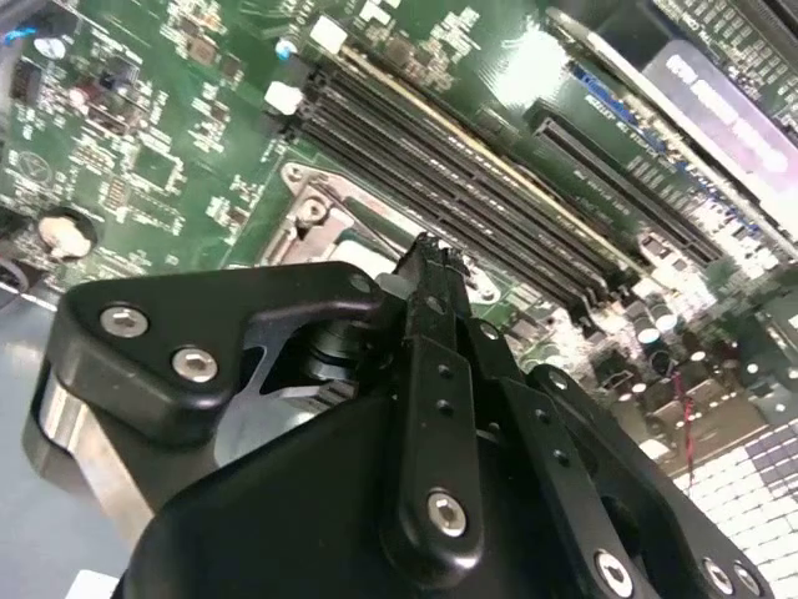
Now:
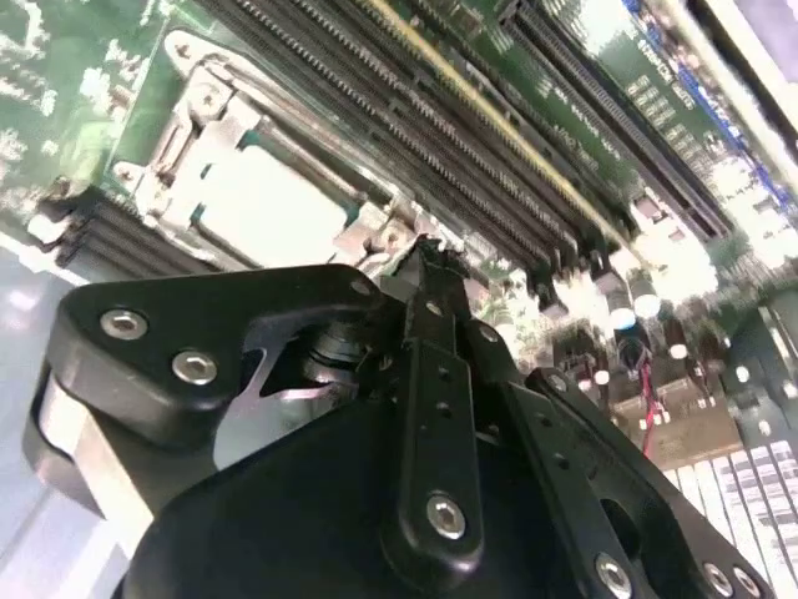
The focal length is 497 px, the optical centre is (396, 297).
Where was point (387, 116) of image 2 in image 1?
[451, 205]
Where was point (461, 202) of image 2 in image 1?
[512, 262]
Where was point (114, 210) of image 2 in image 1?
hidden
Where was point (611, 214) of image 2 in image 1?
[628, 255]
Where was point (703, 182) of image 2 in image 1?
[693, 223]
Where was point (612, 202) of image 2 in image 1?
[628, 247]
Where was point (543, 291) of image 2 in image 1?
[584, 323]
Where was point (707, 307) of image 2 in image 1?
[713, 318]
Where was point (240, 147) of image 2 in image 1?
[336, 243]
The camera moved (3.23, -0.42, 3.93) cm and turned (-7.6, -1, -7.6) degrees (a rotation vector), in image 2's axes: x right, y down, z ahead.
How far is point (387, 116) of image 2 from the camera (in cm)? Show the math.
Same point in image 1: (451, 205)
Lens distortion: small
With the camera's turn undone = (451, 205) rotated by (7.6, 1, 7.6) degrees = (478, 144)
Parallax in x = 478 - 387 = 91 px
Pixels from centre = 478 - 396 = 82 px
Depth = (focal length * move right - pixels from centre * move ahead) / parallax = (497 * 3.23 - 82 * 3.93) / 91 = (1605.31 - 322.26) / 91 = 1283.05 / 91 = 14.1 cm
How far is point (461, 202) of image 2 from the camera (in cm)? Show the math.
Same point in image 1: (512, 262)
Lens distortion: small
With the camera's turn undone = (512, 262) rotated by (7.6, 1, 7.6) degrees = (531, 211)
Parallax in x = 531 - 461 = 70 px
Pixels from centre = 531 - 396 = 135 px
Depth = (focal length * move right - pixels from centre * move ahead) / parallax = (497 * 3.23 - 135 * 3.93) / 70 = (1605.31 - 530.55) / 70 = 1074.76 / 70 = 15.4 cm
